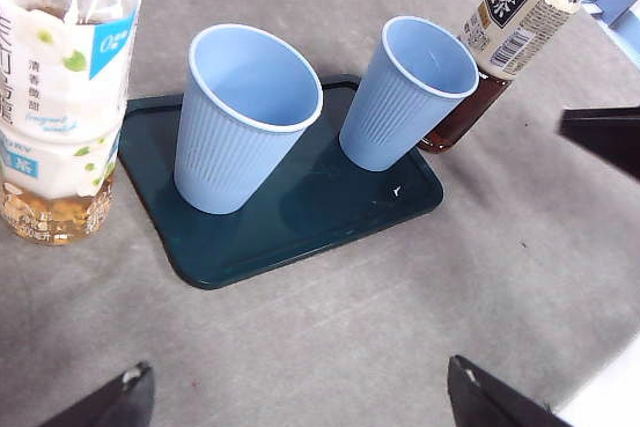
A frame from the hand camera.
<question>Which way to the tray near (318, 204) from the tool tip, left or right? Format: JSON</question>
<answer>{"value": "right"}</answer>
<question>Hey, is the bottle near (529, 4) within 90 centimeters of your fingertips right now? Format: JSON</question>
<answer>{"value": true}</answer>
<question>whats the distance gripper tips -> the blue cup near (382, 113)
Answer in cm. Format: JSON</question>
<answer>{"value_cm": 32.8}</answer>
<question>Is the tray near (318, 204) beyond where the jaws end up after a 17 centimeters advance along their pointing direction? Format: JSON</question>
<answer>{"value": true}</answer>
